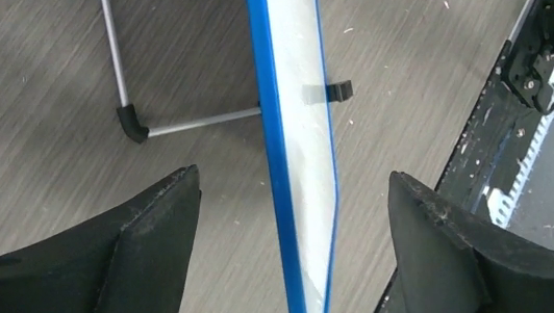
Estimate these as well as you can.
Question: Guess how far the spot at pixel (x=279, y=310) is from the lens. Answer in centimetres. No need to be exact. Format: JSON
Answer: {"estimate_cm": 37}

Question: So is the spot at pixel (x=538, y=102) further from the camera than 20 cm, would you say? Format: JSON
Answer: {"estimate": true}

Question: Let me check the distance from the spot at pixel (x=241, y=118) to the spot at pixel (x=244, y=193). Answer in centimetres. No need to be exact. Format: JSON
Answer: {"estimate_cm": 6}

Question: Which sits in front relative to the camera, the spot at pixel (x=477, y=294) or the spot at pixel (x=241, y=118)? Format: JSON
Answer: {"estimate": "spot at pixel (x=477, y=294)"}

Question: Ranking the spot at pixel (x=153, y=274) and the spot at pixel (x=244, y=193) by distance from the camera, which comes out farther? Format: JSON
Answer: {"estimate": "spot at pixel (x=244, y=193)"}

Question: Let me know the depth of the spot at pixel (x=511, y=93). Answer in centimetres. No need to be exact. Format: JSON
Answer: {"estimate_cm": 48}

